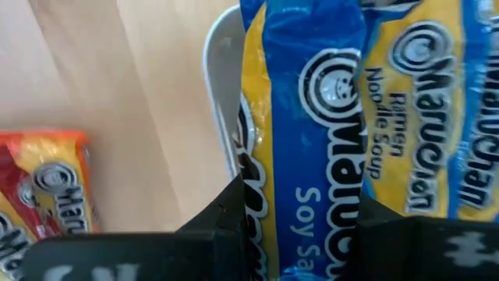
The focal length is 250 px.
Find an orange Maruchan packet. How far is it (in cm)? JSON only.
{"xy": [49, 154], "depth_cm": 14.4}
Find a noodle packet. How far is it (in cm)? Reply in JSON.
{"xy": [302, 133], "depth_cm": 5.7}
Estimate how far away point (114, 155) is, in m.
0.185
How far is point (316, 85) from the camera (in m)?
0.055
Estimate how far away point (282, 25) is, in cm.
5.5
